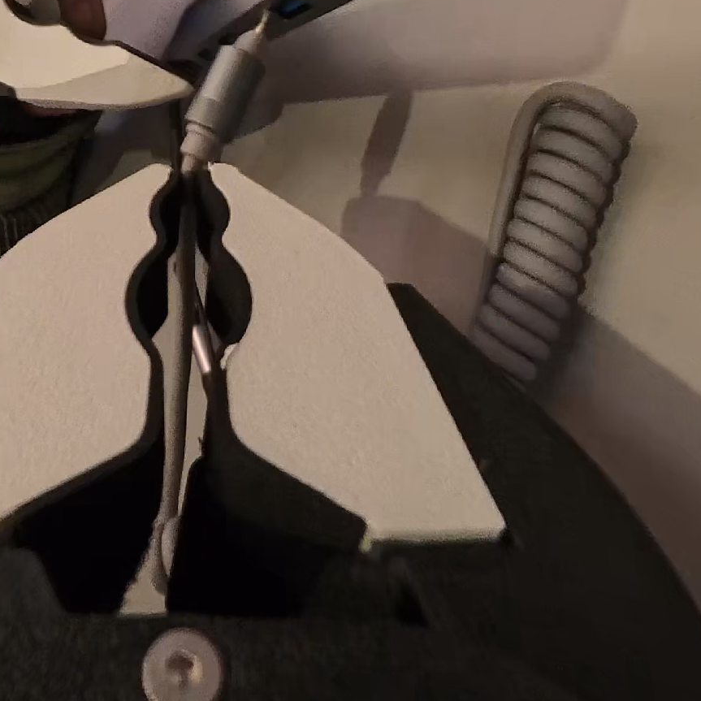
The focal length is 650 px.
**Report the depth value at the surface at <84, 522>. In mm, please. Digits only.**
68

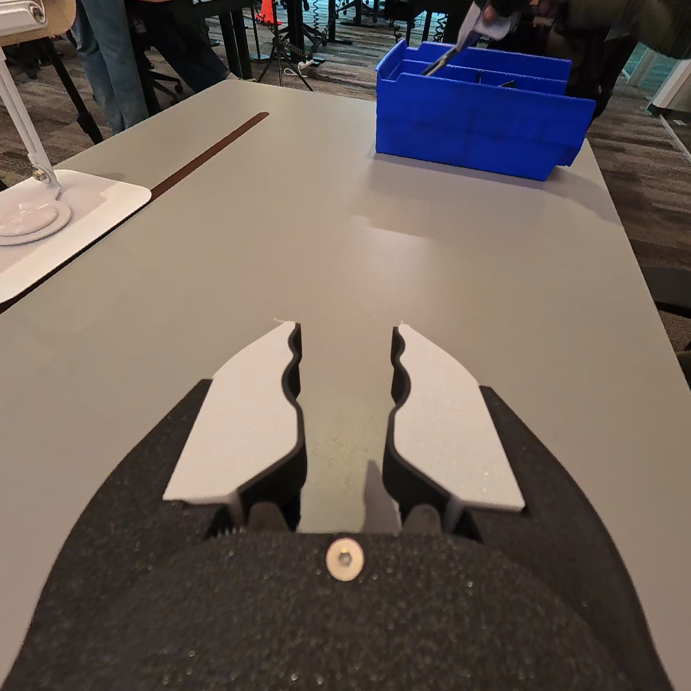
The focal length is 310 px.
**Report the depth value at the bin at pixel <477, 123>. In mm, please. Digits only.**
423

